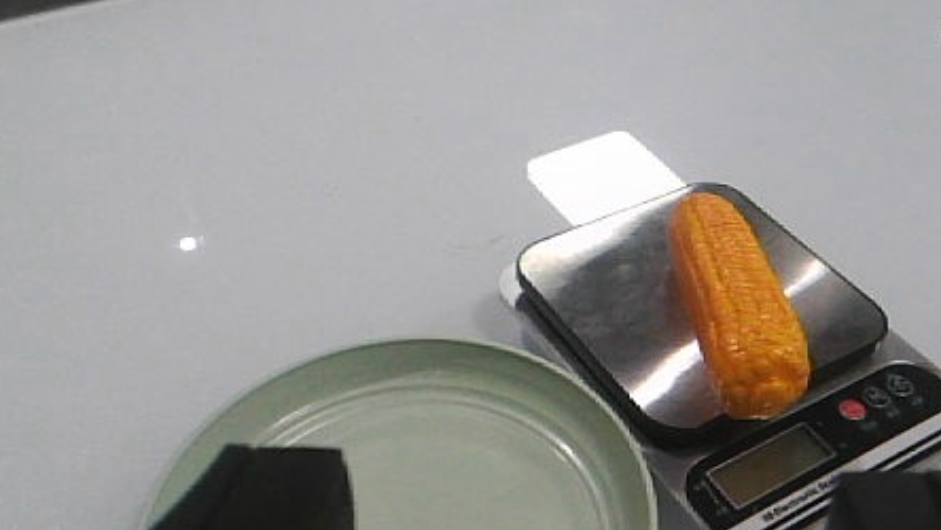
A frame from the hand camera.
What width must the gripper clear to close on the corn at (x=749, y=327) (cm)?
around 4.0 cm
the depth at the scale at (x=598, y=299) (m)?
around 0.482 m
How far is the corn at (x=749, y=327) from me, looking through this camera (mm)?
around 416 mm
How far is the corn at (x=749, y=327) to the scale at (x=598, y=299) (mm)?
around 90 mm
